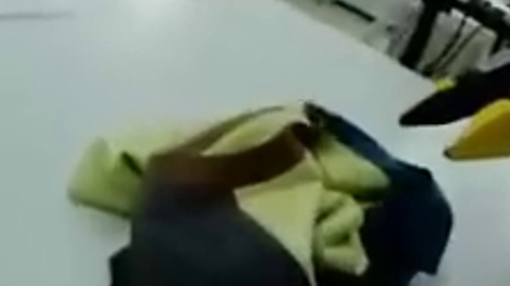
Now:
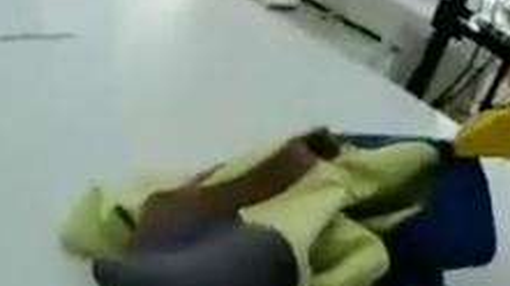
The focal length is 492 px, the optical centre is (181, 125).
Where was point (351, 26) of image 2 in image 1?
[348, 8]
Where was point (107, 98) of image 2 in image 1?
[108, 69]
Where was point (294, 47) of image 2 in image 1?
[288, 23]
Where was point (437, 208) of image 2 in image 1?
moved
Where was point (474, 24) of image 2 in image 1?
out of view
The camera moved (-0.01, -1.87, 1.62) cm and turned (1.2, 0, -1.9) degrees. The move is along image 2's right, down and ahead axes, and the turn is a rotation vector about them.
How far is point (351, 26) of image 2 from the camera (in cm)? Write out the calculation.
Same point in image 1: (348, 8)
Lens distortion: too large to triangulate
Depth ≈ 491.4 cm
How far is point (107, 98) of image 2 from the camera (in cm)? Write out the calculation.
Same point in image 1: (108, 69)
Lens distortion: small
Corrected for the turn = (108, 69) rotated by (-1.2, 0, 1.9) degrees = (110, 77)
Disparity in y = 77 - 98 = -21 px
Pixels from centre = 77 - 125 = -48 px
Depth = (focal length * move down - pixels from centre * move ahead) / disparity = (492 * (-1.87) - (-48) * 1.62) / (-21) = (-920.04 - (-77.76)) / (-21) = -842.28 / (-21) = 40.1 cm
